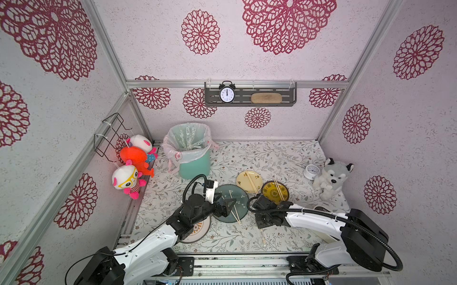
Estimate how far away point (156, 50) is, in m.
0.83
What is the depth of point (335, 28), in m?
0.77
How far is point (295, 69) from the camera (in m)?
0.91
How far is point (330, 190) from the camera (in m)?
0.91
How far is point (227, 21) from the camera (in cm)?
75.1
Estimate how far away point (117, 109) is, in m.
0.86
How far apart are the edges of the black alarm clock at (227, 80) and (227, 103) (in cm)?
11.9
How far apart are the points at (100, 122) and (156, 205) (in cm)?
47.0
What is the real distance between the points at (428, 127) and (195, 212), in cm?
84.8
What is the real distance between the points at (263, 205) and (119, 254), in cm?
47.5
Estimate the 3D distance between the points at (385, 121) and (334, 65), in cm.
36.5
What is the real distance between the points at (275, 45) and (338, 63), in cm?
34.1
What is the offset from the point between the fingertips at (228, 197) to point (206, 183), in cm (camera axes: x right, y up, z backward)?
-8.6, 7.7, 9.2
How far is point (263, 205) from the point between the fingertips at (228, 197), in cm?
17.0
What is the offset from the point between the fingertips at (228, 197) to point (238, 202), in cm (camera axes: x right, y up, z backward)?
5.5, -6.0, -15.5
